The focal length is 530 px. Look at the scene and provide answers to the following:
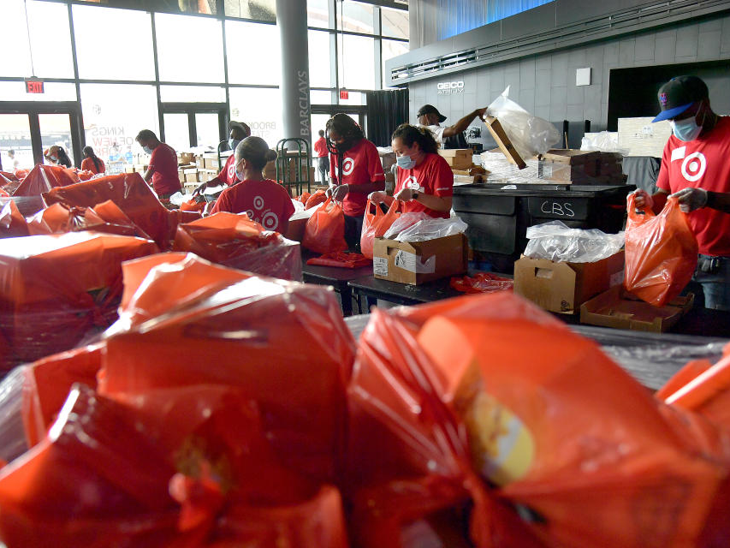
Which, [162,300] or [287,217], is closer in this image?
[162,300]

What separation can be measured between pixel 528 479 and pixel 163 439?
13.2 inches

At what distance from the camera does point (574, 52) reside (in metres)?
8.12

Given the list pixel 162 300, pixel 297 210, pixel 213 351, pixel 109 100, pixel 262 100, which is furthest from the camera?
pixel 262 100

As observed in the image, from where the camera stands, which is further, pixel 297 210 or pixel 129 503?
pixel 297 210

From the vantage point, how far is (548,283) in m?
2.15

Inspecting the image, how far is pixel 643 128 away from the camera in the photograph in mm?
7095

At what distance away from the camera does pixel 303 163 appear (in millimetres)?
8703

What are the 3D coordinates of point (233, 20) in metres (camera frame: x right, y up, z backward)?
(-2.97, 5.71, -12.05)

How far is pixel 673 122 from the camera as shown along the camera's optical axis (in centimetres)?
238

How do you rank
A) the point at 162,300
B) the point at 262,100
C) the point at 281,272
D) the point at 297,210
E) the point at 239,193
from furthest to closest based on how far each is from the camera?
the point at 262,100 > the point at 297,210 > the point at 239,193 > the point at 281,272 > the point at 162,300

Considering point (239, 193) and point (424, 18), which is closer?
point (239, 193)

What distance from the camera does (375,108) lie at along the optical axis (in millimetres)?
14709

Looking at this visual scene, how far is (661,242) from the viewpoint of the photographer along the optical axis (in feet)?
6.30

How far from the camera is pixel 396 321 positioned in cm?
56

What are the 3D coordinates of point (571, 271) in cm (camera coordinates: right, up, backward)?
(81, 1, -206)

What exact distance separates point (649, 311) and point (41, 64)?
11547mm

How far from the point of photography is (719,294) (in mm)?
2357

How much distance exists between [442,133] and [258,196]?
2854 millimetres

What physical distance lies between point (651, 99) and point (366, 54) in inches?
345

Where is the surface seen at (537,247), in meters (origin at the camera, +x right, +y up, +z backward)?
(0.76, 0.11, -2.30)

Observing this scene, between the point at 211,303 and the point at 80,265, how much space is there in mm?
677

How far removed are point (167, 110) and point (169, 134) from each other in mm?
488
